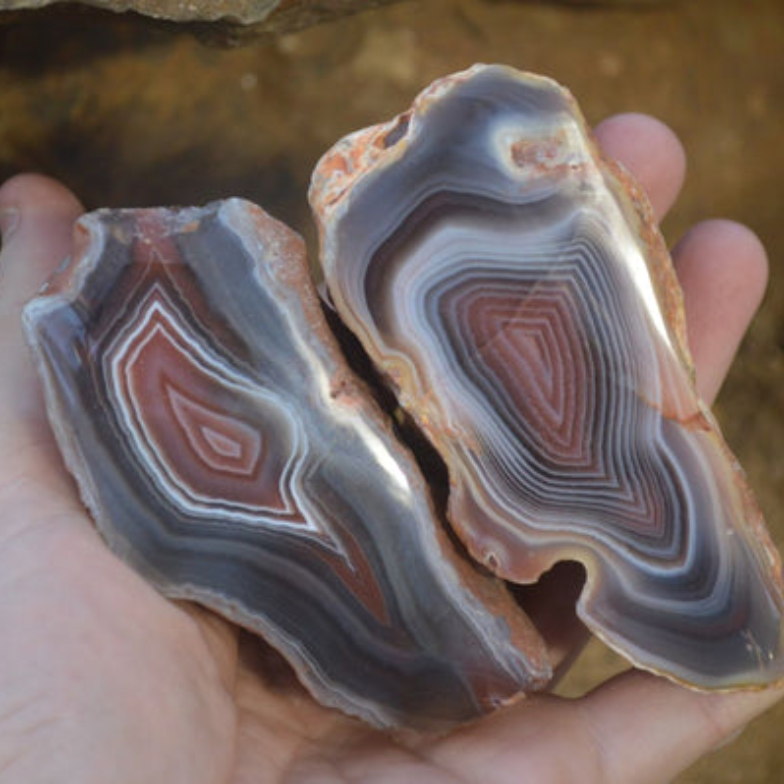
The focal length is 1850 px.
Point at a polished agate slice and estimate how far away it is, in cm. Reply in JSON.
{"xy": [553, 368], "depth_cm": 30.4}
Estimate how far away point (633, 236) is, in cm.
30.7
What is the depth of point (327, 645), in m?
0.303
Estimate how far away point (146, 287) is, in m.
0.308
